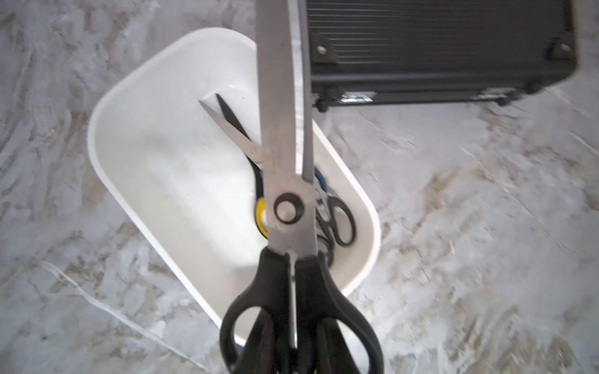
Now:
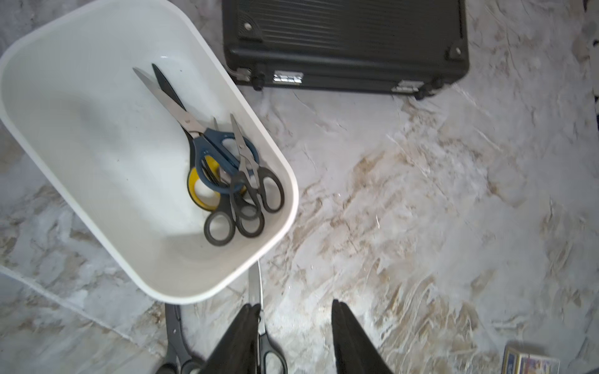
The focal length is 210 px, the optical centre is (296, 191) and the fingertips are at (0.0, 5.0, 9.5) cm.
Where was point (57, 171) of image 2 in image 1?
[137, 209]
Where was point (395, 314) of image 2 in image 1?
[473, 348]
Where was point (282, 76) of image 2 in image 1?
[351, 96]
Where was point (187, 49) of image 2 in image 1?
[250, 75]
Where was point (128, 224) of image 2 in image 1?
[201, 260]
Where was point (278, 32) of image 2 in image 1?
[353, 52]
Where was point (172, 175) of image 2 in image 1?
[238, 205]
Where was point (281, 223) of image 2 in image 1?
[359, 261]
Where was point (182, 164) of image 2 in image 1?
[248, 195]
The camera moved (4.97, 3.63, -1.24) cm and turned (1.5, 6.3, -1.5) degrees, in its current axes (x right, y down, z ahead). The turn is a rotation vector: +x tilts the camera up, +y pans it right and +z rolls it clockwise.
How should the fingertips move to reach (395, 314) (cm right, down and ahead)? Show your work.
In image 1: (473, 348)
Lens distortion: small
Without the rotation = (473, 348) rotated by (-1.5, -6.3, 1.5) degrees = (436, 348)
Shift in x = 436 - 395 = 41 px
Pixels from centre = 436 - 296 = 140 px
Depth = (focal length * move right - pixels from centre * move ahead) / shift = (210 * 4.97 - 140 * (-1.24)) / 41 = (1043.7 - (-173.6)) / 41 = 1217.3 / 41 = 29.7 cm
Right of the camera: about 14.1 cm
Down from the camera: about 16.3 cm
Offset = (right, down, depth) - fingertips = (14.1, 16.3, 29.7) - (0.0, 5.0, 9.5) = (14.1, 11.3, 20.2) cm
Between the fingers? no
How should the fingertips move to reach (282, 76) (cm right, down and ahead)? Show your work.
In image 1: (351, 96)
Lens distortion: small
Without the rotation = (351, 96) rotated by (-1.5, -6.3, 1.5) degrees = (329, 106)
Shift in x = 329 - 282 = 47 px
Pixels from centre = 329 - 296 = 33 px
Depth = (focal length * move right - pixels from centre * move ahead) / shift = (210 * 4.97 - 33 * (-1.24)) / 47 = (1043.7 - (-40.92)) / 47 = 1084.62 / 47 = 23.1 cm
Right of the camera: about -1.5 cm
Down from the camera: about -11.9 cm
Offset = (right, down, depth) - fingertips = (-1.5, -11.9, 23.1) - (0.0, 5.0, 9.5) = (-1.5, -16.9, 13.6) cm
Between the fingers? no
